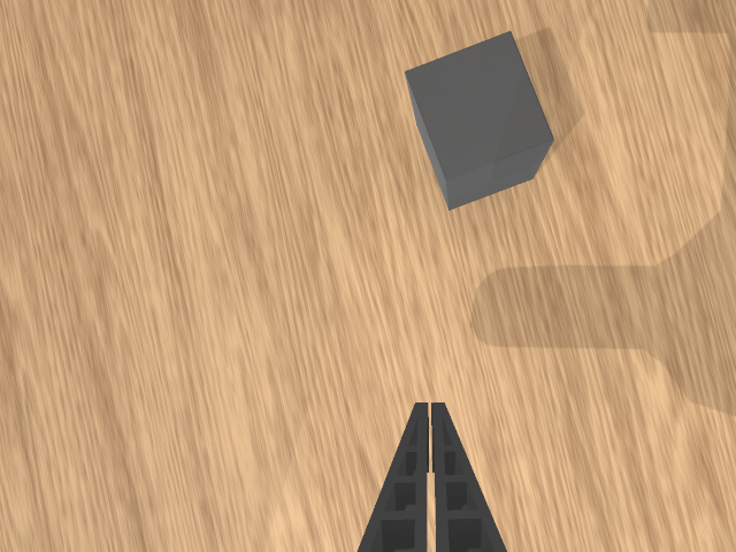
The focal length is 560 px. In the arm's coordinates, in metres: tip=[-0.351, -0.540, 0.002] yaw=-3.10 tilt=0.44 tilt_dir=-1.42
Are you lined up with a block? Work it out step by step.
Block: at (480, 120)
Spot straight below the gripper: (438, 386)
Gap right in the picture ≈ 0.020 m
Gap up in the picture ≈ 0.107 m
Picture right, in the arm's axes = (cos(yaw), sin(yaw)) = (cos(-3.10), sin(-3.10)) = (-0.999, -0.042)
Picture up, in the arm's axes = (-sin(yaw), cos(yaw)) = (0.042, -0.999)
Move = gap right × picture right + gap up × picture up = 0.020 × (-0.999, -0.042) + 0.107 × (0.042, -0.999) = (-0.015, -0.108) m
Goal = tip + move = (-0.351, -0.540) + (-0.015, -0.108) = (-0.366, -0.648) m
Distance to move = √((-0.015)² + (-0.108)²) = 0.109 m
Lined up (within 0.02 m)? 0.109 ≥ 0.02, so no
